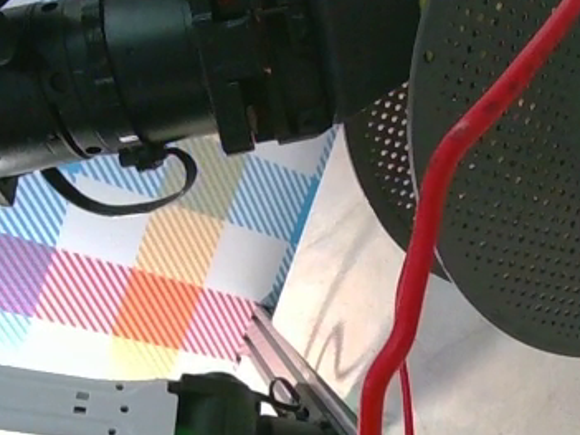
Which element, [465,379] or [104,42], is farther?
[465,379]

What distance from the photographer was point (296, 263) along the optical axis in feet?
2.502

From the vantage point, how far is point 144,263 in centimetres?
79.6

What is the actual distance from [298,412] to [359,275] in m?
0.141

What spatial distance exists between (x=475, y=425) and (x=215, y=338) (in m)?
0.494

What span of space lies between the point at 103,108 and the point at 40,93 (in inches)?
0.78

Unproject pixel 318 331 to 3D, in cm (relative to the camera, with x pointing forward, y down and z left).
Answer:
(65.4, 11.6, -2.9)

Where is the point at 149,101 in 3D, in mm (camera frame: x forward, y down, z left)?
(223, -37, 45)

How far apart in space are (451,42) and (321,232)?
543 mm

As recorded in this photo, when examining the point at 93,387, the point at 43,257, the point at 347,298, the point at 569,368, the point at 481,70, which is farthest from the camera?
the point at 43,257

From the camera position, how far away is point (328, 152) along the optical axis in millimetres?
834

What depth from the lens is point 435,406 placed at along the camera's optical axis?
43.9cm

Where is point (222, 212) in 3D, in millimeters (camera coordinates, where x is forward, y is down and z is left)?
(811, -4, 81)

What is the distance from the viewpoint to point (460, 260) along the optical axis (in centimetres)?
20.8

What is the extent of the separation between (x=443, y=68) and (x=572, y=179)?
63 millimetres

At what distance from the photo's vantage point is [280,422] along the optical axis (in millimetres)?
526

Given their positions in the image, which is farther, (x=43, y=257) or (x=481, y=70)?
(x=43, y=257)

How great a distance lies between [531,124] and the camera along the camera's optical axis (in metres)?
0.198

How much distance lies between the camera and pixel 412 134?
7.44 inches

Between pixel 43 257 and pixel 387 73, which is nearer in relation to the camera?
pixel 387 73

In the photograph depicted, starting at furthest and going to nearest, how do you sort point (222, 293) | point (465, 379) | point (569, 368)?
point (222, 293) > point (465, 379) > point (569, 368)

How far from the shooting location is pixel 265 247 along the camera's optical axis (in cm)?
83.6

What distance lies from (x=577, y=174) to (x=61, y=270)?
66.9cm
